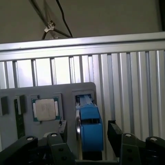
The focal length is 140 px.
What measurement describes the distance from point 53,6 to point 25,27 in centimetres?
28.1

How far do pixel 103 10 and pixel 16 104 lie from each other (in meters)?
1.080

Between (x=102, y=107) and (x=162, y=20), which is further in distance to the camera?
(x=162, y=20)

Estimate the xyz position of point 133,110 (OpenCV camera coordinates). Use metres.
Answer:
(0.110, 0.062, 0.299)

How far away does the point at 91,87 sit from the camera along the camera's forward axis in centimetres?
28.8

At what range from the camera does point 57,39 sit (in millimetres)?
295

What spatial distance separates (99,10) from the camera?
3.579 ft

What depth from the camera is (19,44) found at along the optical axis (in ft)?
0.943

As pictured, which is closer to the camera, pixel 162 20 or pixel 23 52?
pixel 23 52

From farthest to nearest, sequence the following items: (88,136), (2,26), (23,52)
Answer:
(2,26) > (23,52) > (88,136)

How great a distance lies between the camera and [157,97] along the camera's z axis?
0.996ft

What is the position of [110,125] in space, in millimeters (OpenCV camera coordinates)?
(30, 45, 145)

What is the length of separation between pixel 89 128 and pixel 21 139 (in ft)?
0.201

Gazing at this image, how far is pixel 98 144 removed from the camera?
0.430ft

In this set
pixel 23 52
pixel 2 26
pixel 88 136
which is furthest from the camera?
pixel 2 26

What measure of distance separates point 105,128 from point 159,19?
1164 mm

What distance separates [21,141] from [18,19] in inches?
47.61

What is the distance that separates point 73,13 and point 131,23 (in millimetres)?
460

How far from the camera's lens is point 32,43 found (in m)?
0.289

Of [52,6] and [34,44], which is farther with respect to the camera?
[52,6]

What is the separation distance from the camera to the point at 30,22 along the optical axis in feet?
3.518

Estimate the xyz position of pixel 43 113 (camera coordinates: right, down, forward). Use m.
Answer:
(-0.079, 0.062, 0.270)

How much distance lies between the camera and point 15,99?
0.258 metres
